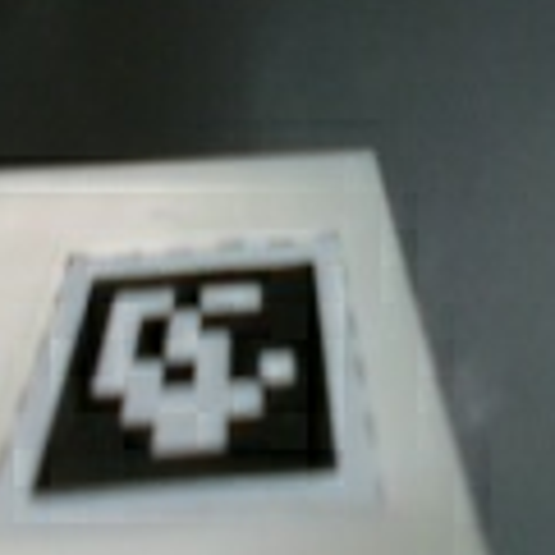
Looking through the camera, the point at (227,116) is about 5in away.
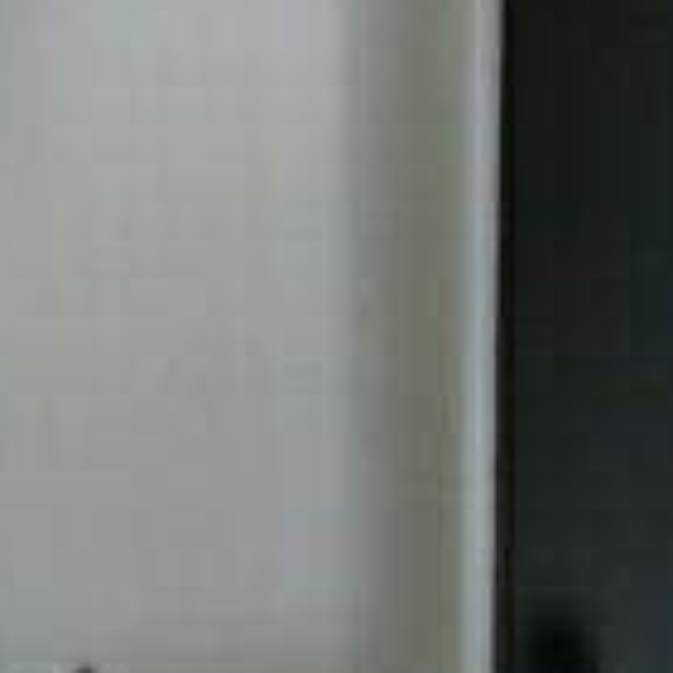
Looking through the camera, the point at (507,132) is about 8in away.
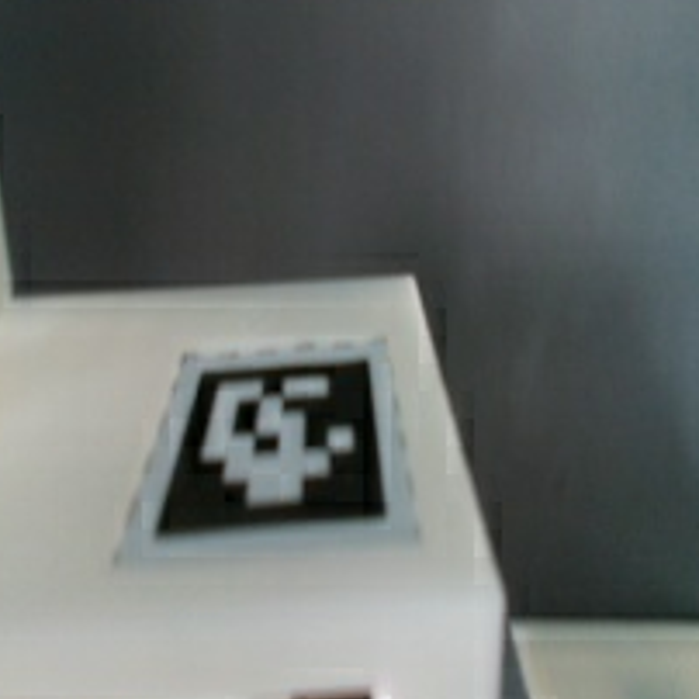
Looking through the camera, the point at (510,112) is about 6in away.
